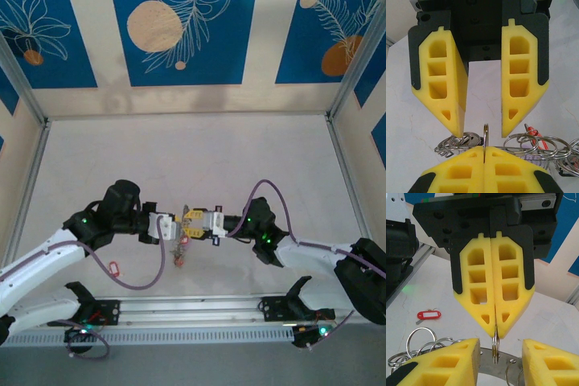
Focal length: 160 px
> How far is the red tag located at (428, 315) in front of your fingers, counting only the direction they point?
Approx. 210 millimeters
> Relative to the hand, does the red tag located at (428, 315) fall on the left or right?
Left
